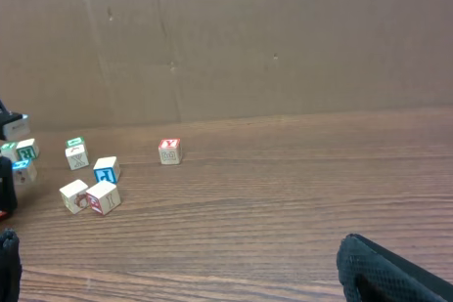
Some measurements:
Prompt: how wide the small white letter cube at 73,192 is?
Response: About 32 mm.

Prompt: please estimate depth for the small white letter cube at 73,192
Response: About 425 mm.

